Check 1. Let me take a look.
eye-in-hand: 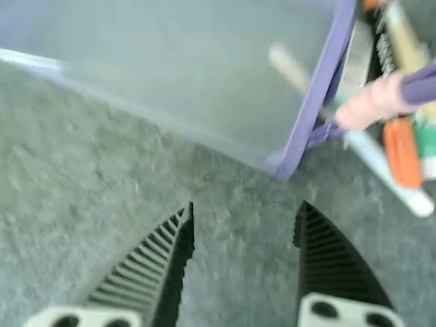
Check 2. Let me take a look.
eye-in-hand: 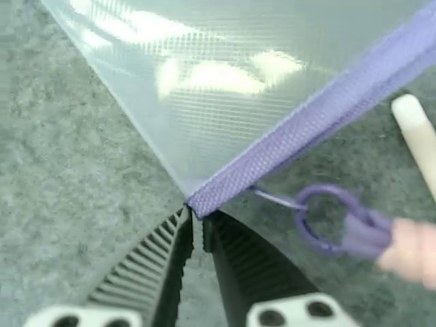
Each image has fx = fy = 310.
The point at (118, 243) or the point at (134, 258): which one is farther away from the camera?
The point at (118, 243).

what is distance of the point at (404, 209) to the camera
Around 151 mm.

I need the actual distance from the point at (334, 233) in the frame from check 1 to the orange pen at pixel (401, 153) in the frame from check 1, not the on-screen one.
Around 101 mm.

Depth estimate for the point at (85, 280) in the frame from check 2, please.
Around 154 mm.

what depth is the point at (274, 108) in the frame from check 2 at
Around 151 mm.

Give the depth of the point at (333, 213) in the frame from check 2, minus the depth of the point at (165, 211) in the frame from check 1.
-48 mm.

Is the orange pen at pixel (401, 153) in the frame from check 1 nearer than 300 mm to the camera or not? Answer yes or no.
Yes.

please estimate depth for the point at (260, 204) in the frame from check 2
Around 152 mm.

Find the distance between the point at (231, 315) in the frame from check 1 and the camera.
Around 192 mm.

